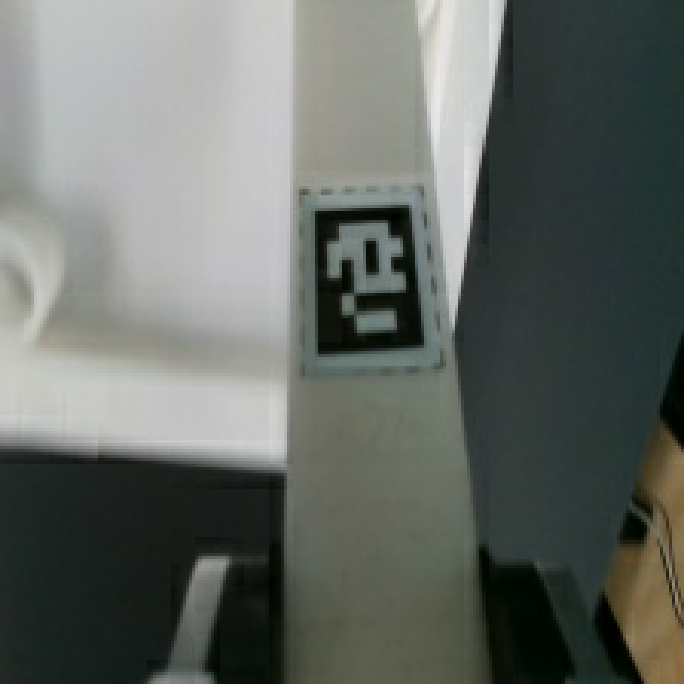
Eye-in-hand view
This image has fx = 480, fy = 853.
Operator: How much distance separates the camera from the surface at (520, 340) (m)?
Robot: Depth: 0.287 m.
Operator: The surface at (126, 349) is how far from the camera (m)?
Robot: I'd say 0.244 m.
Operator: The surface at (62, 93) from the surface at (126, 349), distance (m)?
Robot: The distance is about 0.073 m.
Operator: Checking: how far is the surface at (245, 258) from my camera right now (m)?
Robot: The surface at (245, 258) sits about 0.253 m away.
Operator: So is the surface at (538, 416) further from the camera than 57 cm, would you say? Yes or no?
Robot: no
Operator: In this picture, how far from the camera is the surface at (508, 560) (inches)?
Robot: The surface at (508, 560) sits about 13.2 in away.
